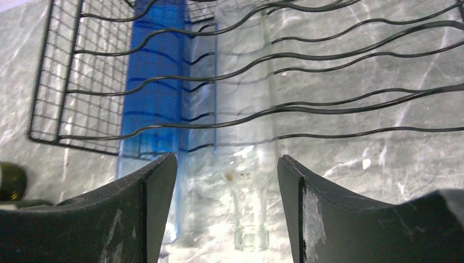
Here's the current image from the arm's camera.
(1) Work out how far left or right the dark wine bottle seen at column 13, row 178 is from the claw. Reply in plain English.
Solution: 0.327 m to the left to line up with the dark wine bottle seen at column 13, row 178.
(2) What's the distance to the dark wine bottle seen at column 13, row 178 from the camera position? Tell me briefly.
Solution: About 0.351 m.
